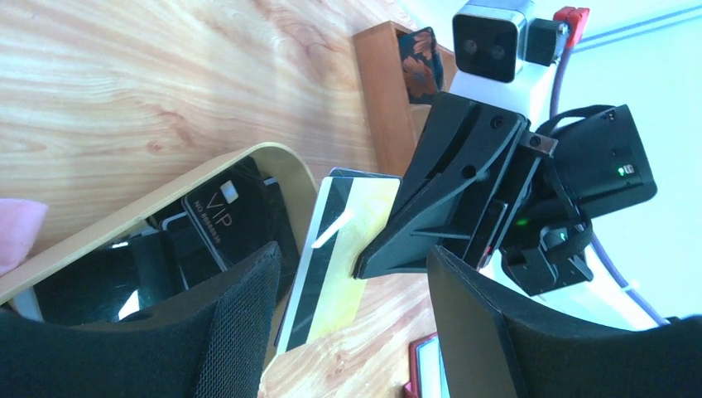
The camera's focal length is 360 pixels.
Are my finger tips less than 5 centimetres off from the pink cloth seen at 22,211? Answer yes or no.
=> no
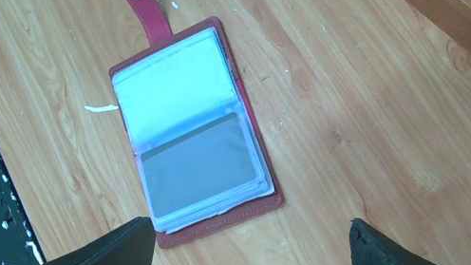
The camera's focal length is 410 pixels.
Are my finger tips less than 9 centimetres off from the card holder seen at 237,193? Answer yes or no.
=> no
